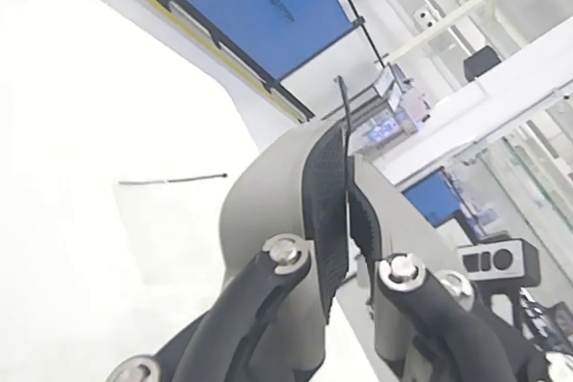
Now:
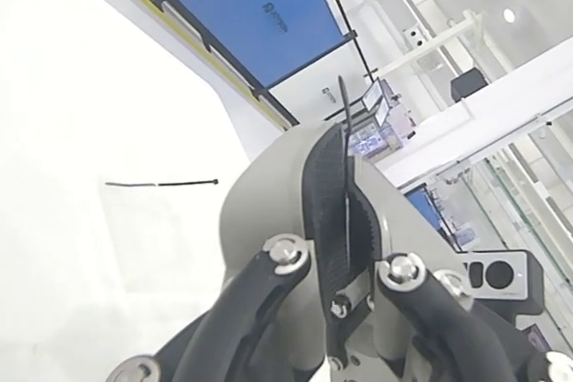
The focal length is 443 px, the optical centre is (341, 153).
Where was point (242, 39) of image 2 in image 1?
[252, 32]
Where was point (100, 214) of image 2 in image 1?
[116, 217]
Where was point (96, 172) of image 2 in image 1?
[109, 174]
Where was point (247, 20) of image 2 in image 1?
[255, 14]
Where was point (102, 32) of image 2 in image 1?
[108, 37]
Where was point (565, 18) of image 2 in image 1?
out of view
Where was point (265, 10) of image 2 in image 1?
[272, 1]
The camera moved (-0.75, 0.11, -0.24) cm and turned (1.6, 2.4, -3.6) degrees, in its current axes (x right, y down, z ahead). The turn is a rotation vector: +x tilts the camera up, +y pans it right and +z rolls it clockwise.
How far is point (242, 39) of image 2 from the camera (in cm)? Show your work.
Match in image 1: (252, 32)
Lens distortion: small
Without the rotation = (252, 32) rotated by (-1.6, -2.4, 3.6) degrees = (241, 38)
Shift in x = 241 - 242 = -1 px, too small to triangulate
Depth by eye ≈ 298.4 cm
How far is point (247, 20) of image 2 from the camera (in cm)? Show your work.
Match in image 1: (255, 14)
Lens distortion: small
Without the rotation = (255, 14) rotated by (-1.6, -2.4, 3.6) degrees = (245, 21)
Shift in x = 245 - 247 = -2 px, too small to triangulate
Depth by eye ≈ 285.8 cm
